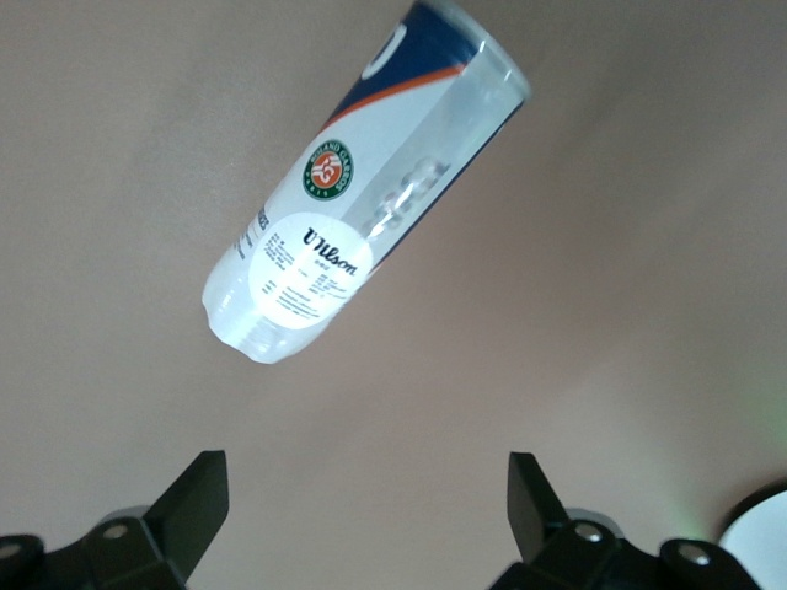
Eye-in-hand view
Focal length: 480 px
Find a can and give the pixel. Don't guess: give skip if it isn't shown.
column 363, row 184
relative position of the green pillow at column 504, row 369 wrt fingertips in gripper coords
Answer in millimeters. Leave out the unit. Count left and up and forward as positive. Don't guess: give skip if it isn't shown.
skip
